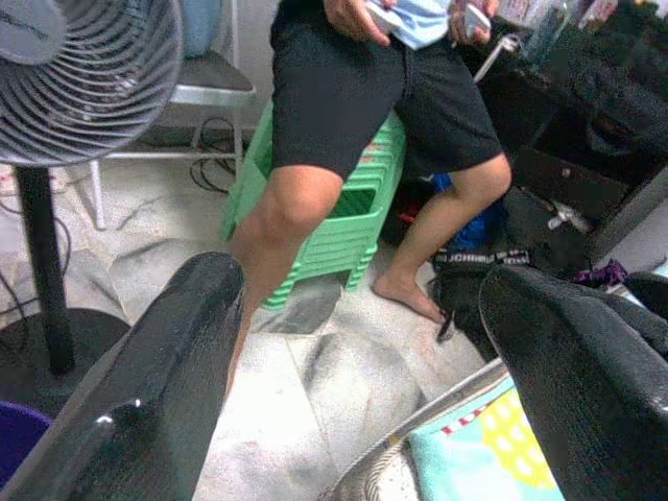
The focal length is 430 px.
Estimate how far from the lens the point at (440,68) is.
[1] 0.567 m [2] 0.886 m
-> 2
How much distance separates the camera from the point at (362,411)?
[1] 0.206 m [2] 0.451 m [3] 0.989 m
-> 3
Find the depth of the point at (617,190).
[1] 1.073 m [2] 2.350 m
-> 1
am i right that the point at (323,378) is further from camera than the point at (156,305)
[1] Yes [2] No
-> 1
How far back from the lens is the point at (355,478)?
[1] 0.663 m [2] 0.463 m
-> 2
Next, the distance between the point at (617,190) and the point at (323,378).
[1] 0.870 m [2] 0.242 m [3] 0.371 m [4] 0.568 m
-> 1
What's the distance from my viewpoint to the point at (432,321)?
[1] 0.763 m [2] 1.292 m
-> 2
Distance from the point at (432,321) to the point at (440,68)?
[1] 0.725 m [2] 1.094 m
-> 1
